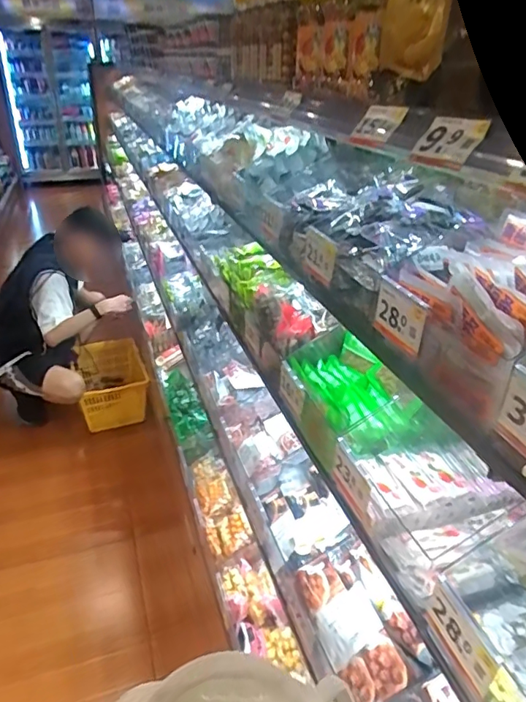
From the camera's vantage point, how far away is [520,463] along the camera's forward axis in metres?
0.455

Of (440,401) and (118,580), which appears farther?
(118,580)

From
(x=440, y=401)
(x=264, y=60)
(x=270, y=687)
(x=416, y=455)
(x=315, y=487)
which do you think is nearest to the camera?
(x=270, y=687)

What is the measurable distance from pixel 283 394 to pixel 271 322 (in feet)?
0.569

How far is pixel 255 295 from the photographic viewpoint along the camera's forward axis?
3.676ft

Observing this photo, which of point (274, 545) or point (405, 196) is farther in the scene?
point (274, 545)

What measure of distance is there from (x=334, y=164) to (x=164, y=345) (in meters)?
1.263

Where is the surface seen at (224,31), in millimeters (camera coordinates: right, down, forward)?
(-146, -1214, 1966)

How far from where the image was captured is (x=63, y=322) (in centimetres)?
272.4

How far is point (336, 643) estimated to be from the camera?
71.4 cm

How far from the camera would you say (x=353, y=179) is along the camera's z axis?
129.9cm

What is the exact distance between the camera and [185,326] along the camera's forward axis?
1868 mm

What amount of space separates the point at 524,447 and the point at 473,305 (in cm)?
15.2

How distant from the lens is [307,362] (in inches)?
38.49

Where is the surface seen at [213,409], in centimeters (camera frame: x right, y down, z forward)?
(-12.7, 15.0, 133.4)

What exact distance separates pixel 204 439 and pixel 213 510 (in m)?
0.317

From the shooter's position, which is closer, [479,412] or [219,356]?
[479,412]

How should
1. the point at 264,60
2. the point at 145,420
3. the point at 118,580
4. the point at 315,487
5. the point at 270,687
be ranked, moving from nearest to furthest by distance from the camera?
the point at 270,687 < the point at 315,487 < the point at 264,60 < the point at 118,580 < the point at 145,420

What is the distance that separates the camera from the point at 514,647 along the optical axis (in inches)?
20.15

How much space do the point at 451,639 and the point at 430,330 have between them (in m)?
0.310

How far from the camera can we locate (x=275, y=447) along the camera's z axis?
1195 millimetres

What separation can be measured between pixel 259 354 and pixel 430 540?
538 mm

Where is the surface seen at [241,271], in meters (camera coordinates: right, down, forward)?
(-0.055, -0.202, 1.321)
